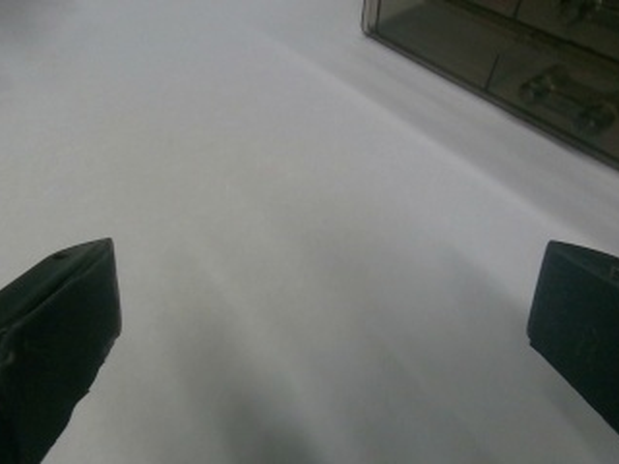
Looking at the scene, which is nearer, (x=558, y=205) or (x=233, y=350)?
(x=233, y=350)

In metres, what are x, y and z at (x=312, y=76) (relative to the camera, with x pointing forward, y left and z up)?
(0.220, -0.001, 0.081)

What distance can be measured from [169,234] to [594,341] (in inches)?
5.37

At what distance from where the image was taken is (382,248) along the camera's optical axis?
0.516ft

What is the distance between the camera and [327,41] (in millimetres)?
239

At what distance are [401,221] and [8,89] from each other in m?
0.224

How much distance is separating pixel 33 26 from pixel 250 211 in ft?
0.731

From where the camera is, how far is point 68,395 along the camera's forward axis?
68 mm

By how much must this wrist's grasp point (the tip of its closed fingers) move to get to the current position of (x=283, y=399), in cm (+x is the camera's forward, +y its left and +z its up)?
(1.4, 0.9, -4.2)

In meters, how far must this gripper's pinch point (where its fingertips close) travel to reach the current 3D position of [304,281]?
0.038

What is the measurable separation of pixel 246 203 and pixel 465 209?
0.282 ft

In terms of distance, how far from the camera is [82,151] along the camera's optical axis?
7.52 inches

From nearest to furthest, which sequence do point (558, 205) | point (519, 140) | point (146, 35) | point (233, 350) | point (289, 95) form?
point (233, 350), point (558, 205), point (519, 140), point (289, 95), point (146, 35)

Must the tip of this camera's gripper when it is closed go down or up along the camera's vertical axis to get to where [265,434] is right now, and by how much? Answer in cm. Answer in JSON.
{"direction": "down", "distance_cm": 5.0}

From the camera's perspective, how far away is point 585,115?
6.87 inches

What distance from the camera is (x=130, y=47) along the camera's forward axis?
242mm

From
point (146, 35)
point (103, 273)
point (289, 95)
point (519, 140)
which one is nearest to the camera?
point (103, 273)

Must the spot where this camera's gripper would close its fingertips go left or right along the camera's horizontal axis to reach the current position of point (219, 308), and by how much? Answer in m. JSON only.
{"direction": "left", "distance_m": 0.032}

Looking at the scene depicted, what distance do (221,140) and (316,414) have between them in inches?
4.99

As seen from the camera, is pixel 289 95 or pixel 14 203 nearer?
pixel 14 203

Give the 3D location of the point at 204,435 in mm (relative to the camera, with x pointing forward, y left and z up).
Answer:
(120, 31, -60)

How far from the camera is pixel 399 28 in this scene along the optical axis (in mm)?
221

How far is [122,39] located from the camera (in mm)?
248

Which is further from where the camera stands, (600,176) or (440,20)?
(440,20)

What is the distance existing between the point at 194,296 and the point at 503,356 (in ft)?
0.337

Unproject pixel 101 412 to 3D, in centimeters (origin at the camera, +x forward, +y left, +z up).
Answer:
(12.4, 6.4, -5.6)

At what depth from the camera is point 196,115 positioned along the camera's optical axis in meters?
0.205
